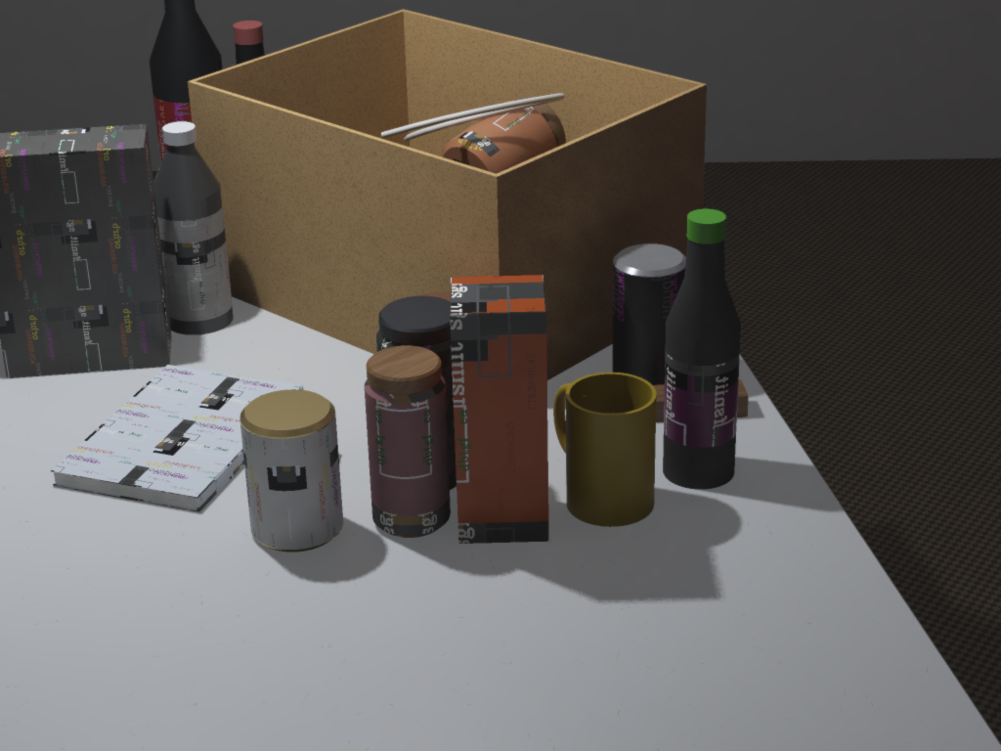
The jar seen at [408, 441] less wide than 0.084 m?
[1] No
[2] Yes
=> 2
How long is the bottle seen at [192, 237]?
[1] 0.33 m
[2] 0.13 m
[3] 0.21 m
[4] 0.08 m
=> 3
Distance, the can seen at [643, 307] to the bottle seen at [192, 237]?
[1] 0.44 m
[2] 0.84 m
[3] 0.23 m
[4] 1.60 m
=> 1
The bottle seen at [192, 237]: how wide?
[1] 0.12 m
[2] 0.23 m
[3] 0.06 m
=> 3
